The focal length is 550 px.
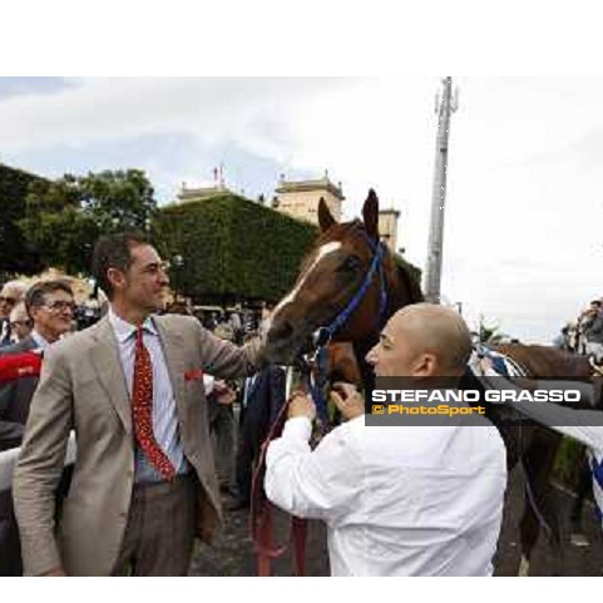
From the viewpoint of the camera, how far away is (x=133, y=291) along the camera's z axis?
6.89 feet

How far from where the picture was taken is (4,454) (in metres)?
1.89

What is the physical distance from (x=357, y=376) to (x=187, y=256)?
22.3 feet

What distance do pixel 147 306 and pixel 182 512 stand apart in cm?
82

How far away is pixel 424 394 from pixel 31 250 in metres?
8.28

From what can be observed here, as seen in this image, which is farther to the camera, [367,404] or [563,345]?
[563,345]

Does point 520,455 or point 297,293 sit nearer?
point 297,293

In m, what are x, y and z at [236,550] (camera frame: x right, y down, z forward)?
(-0.51, 1.94, 4.16)

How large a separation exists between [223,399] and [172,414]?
0.61m

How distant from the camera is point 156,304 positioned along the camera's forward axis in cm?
214

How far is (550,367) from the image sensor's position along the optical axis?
376cm

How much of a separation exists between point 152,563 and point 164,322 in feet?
3.08

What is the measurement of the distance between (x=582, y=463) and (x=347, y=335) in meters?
3.41

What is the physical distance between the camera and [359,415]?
1.74 meters

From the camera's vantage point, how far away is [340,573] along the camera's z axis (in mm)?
1621

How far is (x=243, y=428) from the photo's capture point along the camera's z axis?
5.59 metres

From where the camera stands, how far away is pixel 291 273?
4.12 m

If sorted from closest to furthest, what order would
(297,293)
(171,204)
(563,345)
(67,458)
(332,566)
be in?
(332,566)
(67,458)
(297,293)
(563,345)
(171,204)

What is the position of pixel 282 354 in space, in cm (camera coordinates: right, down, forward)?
(-9, 25, 259)

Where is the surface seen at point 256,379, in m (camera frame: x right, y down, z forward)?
(-0.45, 0.77, 5.40)

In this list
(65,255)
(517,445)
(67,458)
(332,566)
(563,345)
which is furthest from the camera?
(65,255)

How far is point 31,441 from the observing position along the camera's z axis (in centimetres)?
183

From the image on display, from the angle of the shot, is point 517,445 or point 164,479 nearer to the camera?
point 164,479
